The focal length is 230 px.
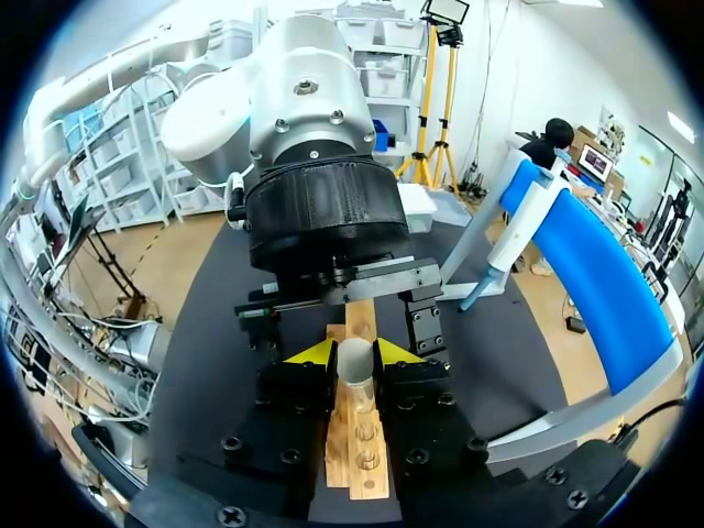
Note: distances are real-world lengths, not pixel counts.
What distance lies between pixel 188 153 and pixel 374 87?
63.59 inches

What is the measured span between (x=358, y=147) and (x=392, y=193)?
9.1 cm

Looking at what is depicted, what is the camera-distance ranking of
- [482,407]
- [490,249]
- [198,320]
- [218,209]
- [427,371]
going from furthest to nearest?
1. [218,209]
2. [490,249]
3. [198,320]
4. [482,407]
5. [427,371]

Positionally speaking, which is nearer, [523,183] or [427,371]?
[427,371]

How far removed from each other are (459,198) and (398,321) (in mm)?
2155

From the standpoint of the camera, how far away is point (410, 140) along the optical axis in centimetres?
188.3

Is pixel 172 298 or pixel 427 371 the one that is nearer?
pixel 427 371

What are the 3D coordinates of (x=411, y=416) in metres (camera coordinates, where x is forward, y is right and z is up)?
(0.063, 0.018, -0.053)

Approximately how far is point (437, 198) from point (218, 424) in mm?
691

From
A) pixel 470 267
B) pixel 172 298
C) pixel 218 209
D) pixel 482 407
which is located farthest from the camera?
pixel 218 209

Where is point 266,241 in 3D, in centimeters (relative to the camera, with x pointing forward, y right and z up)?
(7.4, -3.0, 0.5)

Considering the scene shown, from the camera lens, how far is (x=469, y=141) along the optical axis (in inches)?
80.90

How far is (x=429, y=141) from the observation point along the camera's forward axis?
2029 millimetres

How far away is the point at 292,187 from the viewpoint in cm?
7.1

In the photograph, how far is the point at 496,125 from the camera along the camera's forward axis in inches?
75.42

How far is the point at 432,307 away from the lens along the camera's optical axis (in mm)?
145

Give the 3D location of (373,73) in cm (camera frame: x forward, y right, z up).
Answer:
(122.2, 11.5, 125.8)

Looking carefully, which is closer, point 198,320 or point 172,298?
point 198,320

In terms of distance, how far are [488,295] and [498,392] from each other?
191 mm

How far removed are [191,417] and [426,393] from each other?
0.362 meters

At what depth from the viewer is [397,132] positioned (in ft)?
6.618

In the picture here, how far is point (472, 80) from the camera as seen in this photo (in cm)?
159.0

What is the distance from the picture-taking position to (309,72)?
123mm
